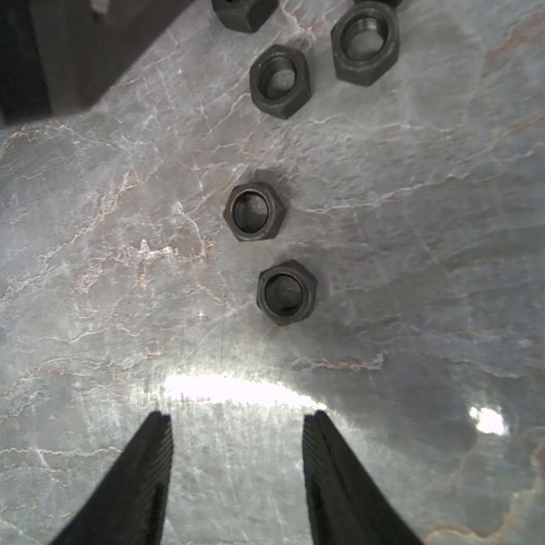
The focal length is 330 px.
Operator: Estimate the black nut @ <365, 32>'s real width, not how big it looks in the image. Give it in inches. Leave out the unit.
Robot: 0.8
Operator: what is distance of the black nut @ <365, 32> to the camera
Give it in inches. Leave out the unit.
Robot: 4.5
